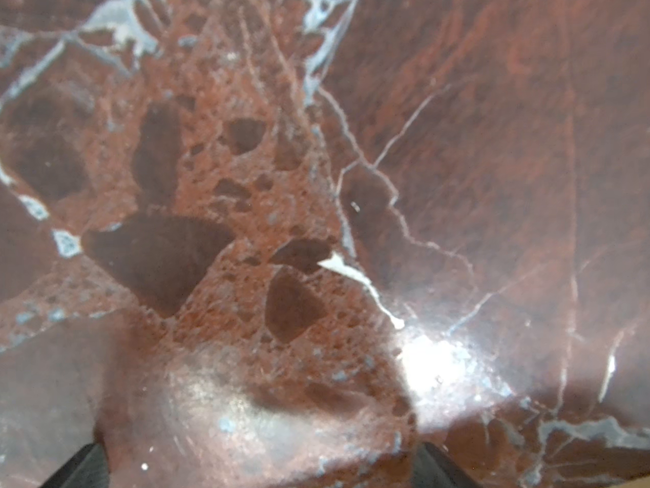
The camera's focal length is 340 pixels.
How far from the spot at <236, 394> is the spot at <165, 205> in meters? Reply in plain English.
=> From the spot at <165, 205> to the spot at <236, 394> it is 0.049 metres.
Estimate depth: the spot at <20, 125>. I need it in meters. Reply in plain English.
=> Judging by eye, the spot at <20, 125> is 0.061 metres from the camera.
If I'm looking through this camera, how far away is the spot at <236, 394> in meters? Reply in plain English.
=> Seen from the camera, the spot at <236, 394> lies at a depth of 0.086 metres.
Tell me how far into the scene the spot at <555, 125> sits, measured from the camera. I need it in meters. Reply in plain English.
=> From where the picture was taken, the spot at <555, 125> is about 0.086 metres away.
Depth comparison between the spot at <165, 205> and the spot at <544, 320>: which is farther? Reply in plain English.
=> Out of the spot at <165, 205> and the spot at <544, 320>, the one further from the camera is the spot at <544, 320>.
how far between the spot at <555, 125> and the spot at <103, 376>
I need it in meters. Reply in plain English.
=> The segment joining the spot at <555, 125> and the spot at <103, 376> has a length of 0.118 metres.
